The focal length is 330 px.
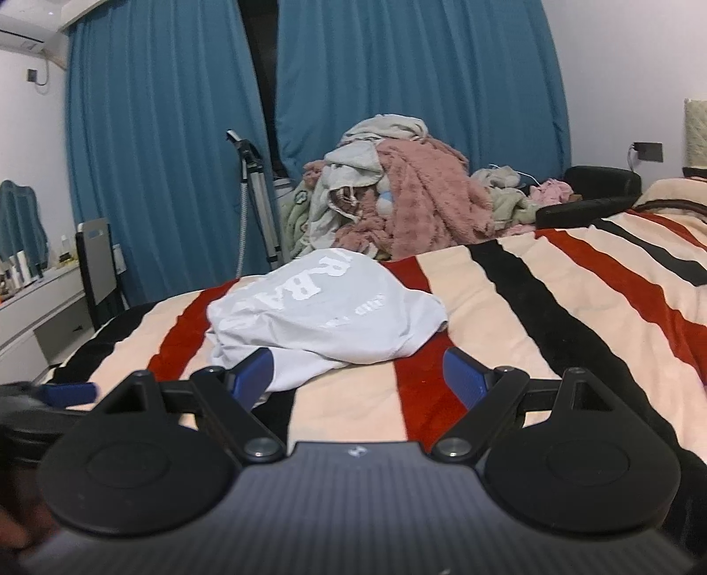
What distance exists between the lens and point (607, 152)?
1.306m

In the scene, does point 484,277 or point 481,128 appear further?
point 481,128

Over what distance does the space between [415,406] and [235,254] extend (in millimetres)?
1545

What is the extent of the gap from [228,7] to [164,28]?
40.6 cm

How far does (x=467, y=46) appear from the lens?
143.4 centimetres

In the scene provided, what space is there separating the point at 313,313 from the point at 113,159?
5.997 feet

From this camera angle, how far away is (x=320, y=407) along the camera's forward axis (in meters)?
0.314

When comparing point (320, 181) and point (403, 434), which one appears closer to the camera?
point (403, 434)

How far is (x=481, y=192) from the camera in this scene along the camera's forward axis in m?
1.201

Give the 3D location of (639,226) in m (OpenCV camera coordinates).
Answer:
(0.756, -0.133, 0.635)

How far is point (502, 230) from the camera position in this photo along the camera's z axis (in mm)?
1207

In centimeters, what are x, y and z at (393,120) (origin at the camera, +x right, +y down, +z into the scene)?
(14.4, -66.2, 128.9)

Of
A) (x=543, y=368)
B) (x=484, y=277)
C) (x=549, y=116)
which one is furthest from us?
(x=549, y=116)

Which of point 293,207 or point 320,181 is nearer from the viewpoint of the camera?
point 320,181

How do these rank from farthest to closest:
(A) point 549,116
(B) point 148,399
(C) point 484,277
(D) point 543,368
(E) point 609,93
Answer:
1. (A) point 549,116
2. (E) point 609,93
3. (C) point 484,277
4. (D) point 543,368
5. (B) point 148,399

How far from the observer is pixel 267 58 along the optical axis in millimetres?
1434

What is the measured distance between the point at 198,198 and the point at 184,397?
1.746m

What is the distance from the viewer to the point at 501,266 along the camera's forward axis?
602mm

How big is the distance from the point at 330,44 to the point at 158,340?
159.9cm

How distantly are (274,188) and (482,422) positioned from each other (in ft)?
5.515

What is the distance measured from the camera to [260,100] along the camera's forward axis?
1494 millimetres

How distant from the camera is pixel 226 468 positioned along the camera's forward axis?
49 millimetres

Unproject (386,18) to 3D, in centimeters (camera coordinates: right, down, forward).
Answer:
(14.8, -138.2, 136.5)
